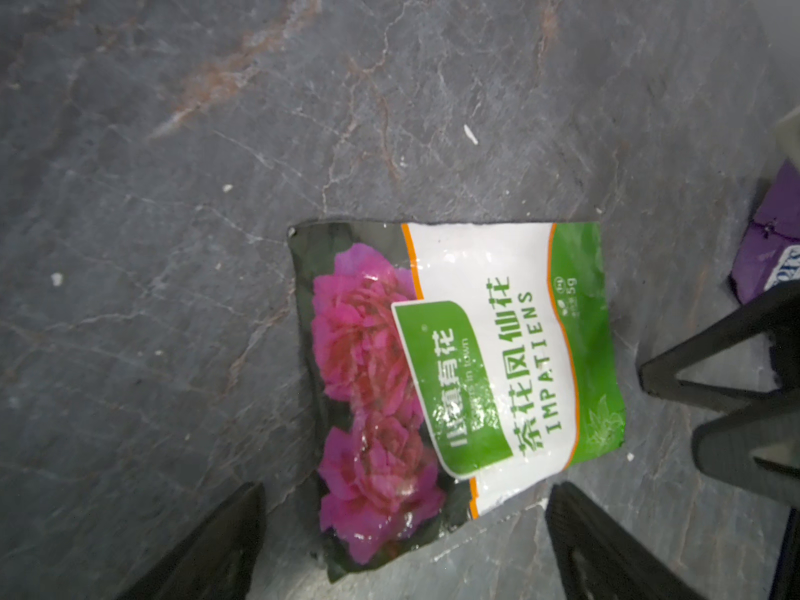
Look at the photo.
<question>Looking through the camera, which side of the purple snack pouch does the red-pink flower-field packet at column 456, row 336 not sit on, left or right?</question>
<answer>right</answer>
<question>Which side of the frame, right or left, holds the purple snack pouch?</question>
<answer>right</answer>
